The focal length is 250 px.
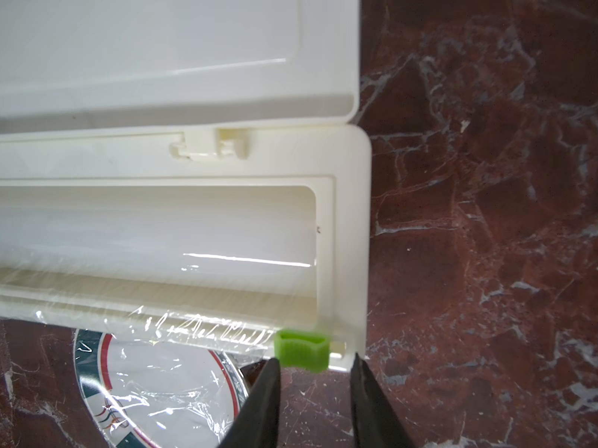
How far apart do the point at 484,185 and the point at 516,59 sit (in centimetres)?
6.3

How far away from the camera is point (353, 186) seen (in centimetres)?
9.0

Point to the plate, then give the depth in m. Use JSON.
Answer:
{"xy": [87, 360], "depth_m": 0.249}

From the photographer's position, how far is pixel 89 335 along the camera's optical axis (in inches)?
9.60

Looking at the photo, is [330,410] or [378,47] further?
[330,410]

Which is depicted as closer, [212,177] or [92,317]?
[212,177]

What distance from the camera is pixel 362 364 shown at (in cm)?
8.7

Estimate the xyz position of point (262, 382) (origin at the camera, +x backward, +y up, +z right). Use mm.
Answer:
(-80, -47, -11)

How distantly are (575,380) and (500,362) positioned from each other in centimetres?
4.3

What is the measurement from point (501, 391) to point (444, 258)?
0.312 ft

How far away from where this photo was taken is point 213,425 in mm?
225

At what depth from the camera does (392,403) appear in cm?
18.4

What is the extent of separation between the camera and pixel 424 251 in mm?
159

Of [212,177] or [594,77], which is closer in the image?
[212,177]

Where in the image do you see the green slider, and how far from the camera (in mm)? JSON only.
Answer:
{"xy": [301, 349], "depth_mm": 98}

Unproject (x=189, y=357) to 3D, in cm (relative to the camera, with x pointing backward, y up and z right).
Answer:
(-22.1, -10.6, -9.3)

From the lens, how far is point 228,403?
214 mm

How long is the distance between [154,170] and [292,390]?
0.616 ft

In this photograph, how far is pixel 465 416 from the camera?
6.74 inches
